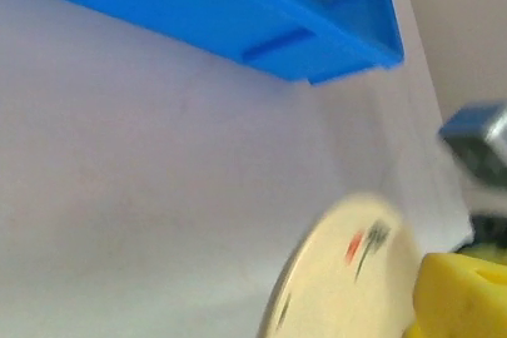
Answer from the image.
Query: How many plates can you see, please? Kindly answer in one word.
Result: One
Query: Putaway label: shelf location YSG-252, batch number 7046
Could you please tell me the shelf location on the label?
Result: YSG-252
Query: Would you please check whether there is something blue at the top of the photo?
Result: Yes, there is a blue plastic object at the top.
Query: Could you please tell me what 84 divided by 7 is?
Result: 12
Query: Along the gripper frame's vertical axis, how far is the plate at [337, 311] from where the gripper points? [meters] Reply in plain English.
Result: Just 0.085 meters down.
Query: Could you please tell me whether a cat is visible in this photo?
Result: No, there isn't.
